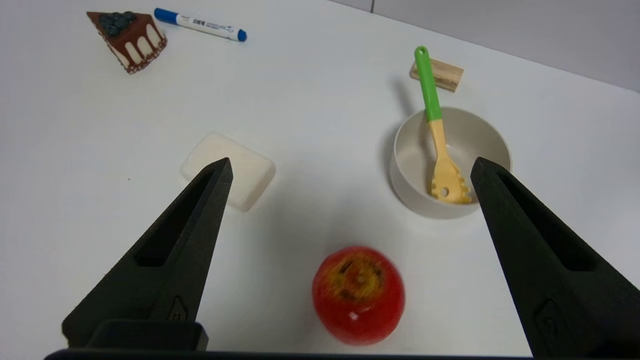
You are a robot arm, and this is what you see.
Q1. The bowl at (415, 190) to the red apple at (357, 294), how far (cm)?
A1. approx 11.5 centimetres

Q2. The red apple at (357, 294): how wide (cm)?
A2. Roughly 7.1 centimetres.

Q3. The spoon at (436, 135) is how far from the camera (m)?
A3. I'd say 0.348 metres.

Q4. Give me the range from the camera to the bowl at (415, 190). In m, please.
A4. Around 0.305 metres.

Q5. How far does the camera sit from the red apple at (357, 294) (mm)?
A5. About 244 millimetres.

